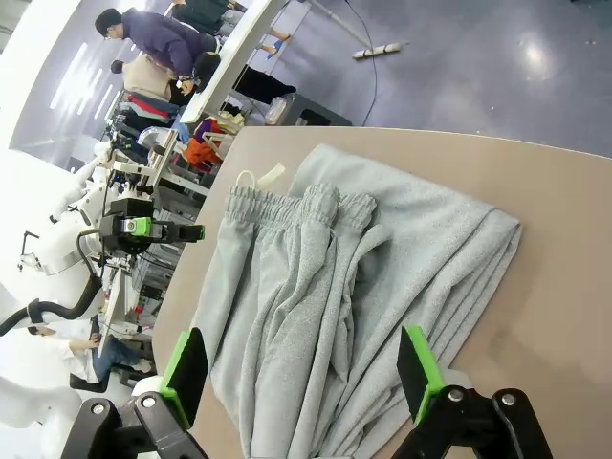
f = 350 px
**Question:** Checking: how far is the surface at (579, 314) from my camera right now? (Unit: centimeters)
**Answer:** 14.6cm.

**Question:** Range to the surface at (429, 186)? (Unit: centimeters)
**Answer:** 26.6cm.

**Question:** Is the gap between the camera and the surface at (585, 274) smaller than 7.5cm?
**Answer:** Nope.

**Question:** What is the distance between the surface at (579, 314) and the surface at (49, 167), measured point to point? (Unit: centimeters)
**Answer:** 429.8cm.

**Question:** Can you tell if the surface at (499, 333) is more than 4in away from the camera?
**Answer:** Yep.

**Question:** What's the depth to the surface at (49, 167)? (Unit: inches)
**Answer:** 121.3in.

